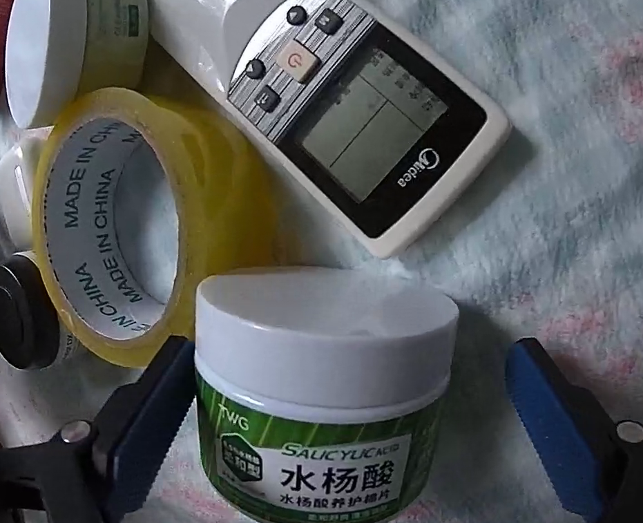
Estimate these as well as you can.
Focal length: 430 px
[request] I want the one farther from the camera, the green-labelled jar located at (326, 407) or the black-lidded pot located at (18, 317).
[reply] the black-lidded pot
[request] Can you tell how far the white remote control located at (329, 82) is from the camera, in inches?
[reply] 4.2 inches
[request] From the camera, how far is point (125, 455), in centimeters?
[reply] 7.0 centimeters
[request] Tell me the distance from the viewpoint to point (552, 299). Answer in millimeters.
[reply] 105 millimeters
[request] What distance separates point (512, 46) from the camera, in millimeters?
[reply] 95 millimeters
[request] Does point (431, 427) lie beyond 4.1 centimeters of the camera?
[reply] yes
